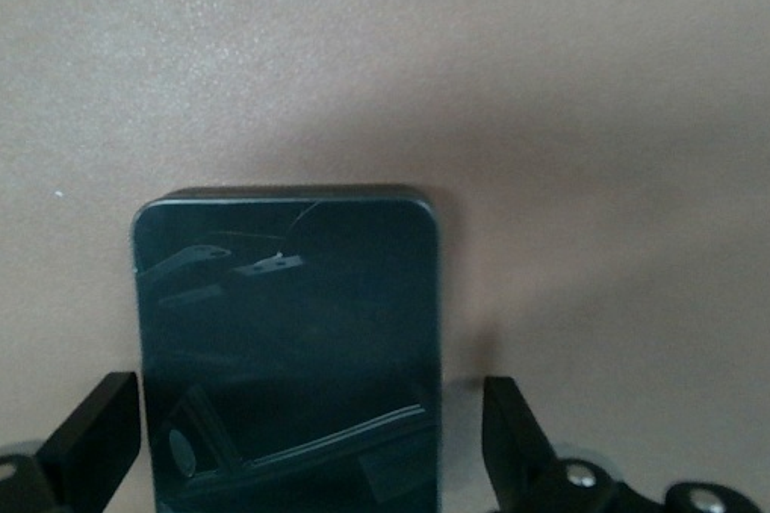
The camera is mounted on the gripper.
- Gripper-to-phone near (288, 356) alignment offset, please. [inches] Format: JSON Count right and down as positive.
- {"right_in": -0.2, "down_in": -0.8}
